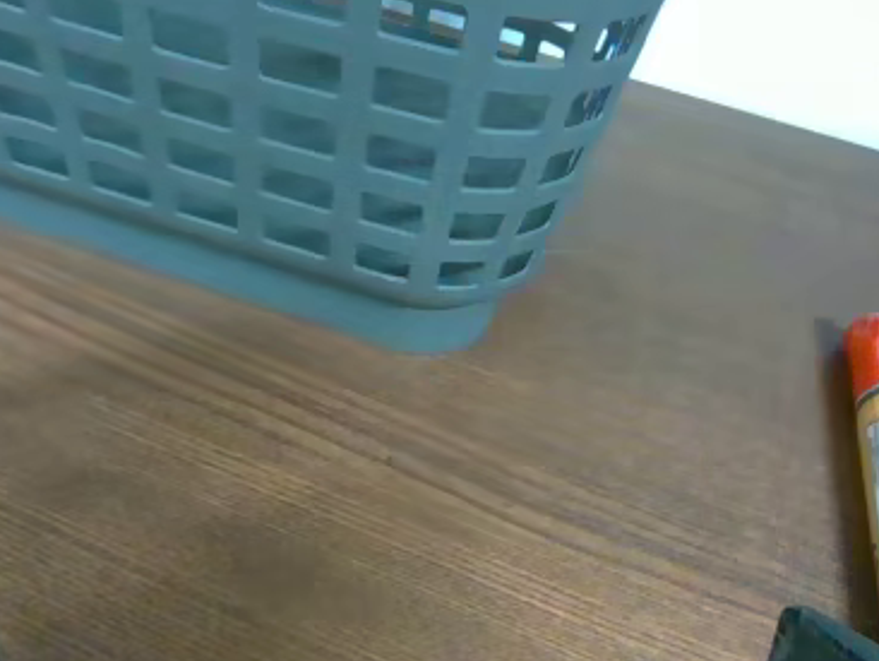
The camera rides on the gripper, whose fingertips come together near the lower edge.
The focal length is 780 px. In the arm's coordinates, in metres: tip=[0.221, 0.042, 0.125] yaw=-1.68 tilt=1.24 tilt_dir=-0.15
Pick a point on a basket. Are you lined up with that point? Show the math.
Basket: pixel (286, 109)
Where the gripper would land, going straight down: below the image
Offset right in the image ≈ -0.030 m
Offset up in the image ≈ 0.195 m
Image right, in the arm's axes = (cos(yaw), sin(yaw)) = (cos(-1.68), sin(-1.68)) = (-0.109, -0.994)
Image up, in the arm's axes = (-sin(yaw), cos(yaw)) = (0.994, -0.109)
Move = offset right × image right + offset up × image up = -0.030 × (-0.109, -0.994) + 0.195 × (0.994, -0.109) = (0.197, 0.009) m
New position = tip + move = (0.221, 0.042) + (0.197, 0.009) = (0.418, 0.051) m
Distance to move = √(0.197² + 0.009²) = 0.197 m
Lined up (within 0.02 m)? 0.197 ≥ 0.02, so no
